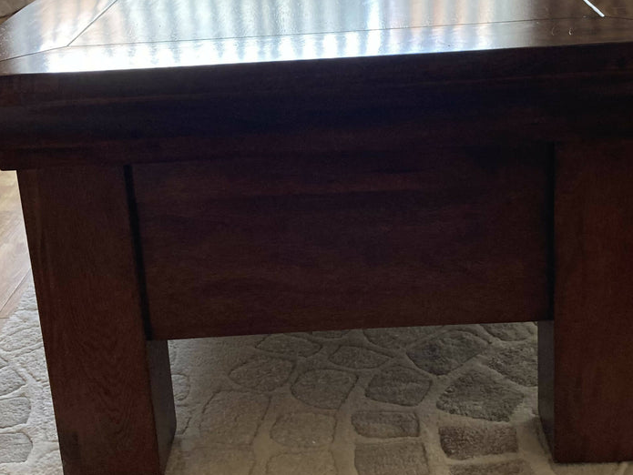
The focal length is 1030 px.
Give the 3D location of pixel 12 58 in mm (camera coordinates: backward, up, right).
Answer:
(-958, 167, -284)

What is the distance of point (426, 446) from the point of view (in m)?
1.17

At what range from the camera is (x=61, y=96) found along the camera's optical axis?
3.00 ft

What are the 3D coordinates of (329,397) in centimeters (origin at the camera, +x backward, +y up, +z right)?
(-127, -19, 2)

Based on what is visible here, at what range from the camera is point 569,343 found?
1053 mm

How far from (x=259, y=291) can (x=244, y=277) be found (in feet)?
0.07

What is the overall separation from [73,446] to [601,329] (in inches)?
22.4

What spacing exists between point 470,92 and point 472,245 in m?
0.19

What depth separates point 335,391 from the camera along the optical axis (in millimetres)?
1285

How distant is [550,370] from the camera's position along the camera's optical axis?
1096mm

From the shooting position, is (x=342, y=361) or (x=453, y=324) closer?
(x=453, y=324)

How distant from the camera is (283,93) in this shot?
904 millimetres

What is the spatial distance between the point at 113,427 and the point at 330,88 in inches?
17.8

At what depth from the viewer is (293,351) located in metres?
1.38

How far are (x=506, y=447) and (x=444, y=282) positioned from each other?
0.71 ft

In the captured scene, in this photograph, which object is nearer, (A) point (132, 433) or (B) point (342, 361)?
(A) point (132, 433)

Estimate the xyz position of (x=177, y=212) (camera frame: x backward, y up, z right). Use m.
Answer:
(-1.04, 0.03, -0.14)

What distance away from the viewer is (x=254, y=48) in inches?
37.2

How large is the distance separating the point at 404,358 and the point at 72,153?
0.55 meters

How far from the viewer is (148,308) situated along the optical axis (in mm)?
1087

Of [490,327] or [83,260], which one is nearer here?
[83,260]
